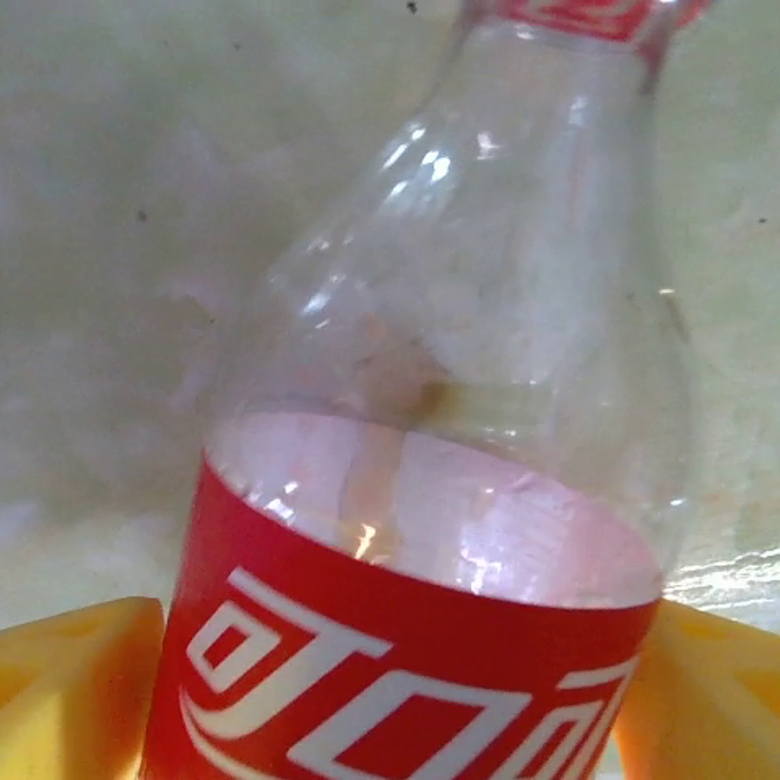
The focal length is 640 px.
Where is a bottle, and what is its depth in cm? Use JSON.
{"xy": [444, 502], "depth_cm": 7.5}
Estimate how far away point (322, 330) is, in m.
0.115
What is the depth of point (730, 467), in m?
0.120
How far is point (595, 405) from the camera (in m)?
0.117
